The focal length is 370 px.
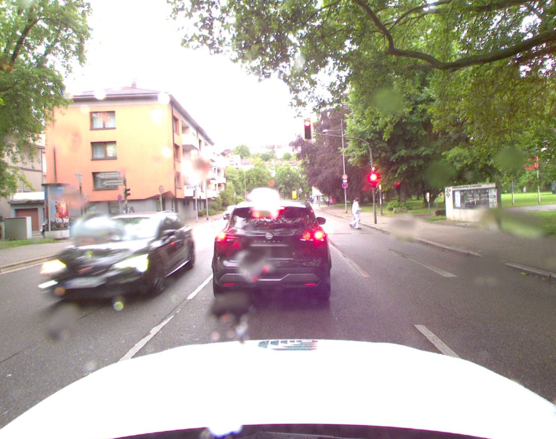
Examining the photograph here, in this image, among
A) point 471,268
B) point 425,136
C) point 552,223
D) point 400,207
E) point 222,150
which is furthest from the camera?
point 222,150

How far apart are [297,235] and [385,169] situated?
3122 cm

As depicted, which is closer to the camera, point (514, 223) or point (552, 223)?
point (552, 223)

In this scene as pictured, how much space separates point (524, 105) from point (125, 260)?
18.3m

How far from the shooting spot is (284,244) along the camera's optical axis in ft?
17.4

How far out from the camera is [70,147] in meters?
33.6

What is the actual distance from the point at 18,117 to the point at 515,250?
1792 cm

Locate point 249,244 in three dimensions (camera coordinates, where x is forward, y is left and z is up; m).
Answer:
(5.30, 0.41, -0.35)

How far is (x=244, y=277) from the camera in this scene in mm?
5257

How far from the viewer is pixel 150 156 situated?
33793 mm

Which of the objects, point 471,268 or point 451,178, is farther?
point 451,178

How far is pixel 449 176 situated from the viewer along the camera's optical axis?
30.8m

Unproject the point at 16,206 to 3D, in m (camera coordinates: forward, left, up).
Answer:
(34.28, 24.21, 1.28)

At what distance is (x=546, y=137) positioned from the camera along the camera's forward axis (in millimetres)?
18236

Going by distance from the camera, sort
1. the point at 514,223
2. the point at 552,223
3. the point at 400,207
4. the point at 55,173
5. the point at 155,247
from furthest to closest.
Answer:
the point at 55,173 > the point at 400,207 > the point at 514,223 > the point at 552,223 > the point at 155,247

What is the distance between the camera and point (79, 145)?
110 ft

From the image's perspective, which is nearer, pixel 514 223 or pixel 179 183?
pixel 514 223

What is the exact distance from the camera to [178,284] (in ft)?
24.0

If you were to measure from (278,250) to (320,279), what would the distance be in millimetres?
717

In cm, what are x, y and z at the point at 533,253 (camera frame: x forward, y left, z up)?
(876, -613, -80)

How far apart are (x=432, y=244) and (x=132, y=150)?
95.6 feet

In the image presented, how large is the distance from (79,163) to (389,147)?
28271 millimetres

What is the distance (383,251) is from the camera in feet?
37.2
